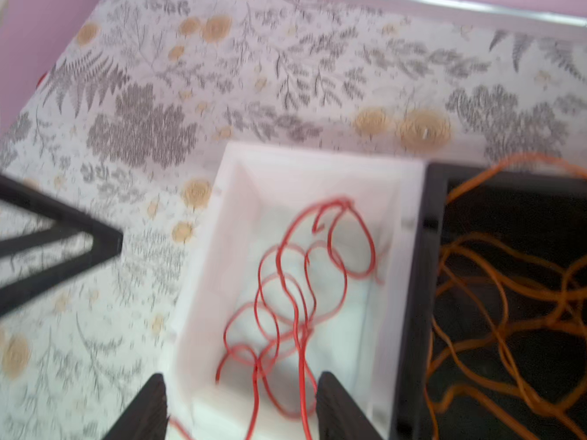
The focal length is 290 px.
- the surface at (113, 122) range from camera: 33 cm
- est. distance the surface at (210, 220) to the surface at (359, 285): 12 cm
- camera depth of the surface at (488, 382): 21 cm
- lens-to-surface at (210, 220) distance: 18 cm
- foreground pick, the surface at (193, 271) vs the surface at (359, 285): The surface at (193, 271)
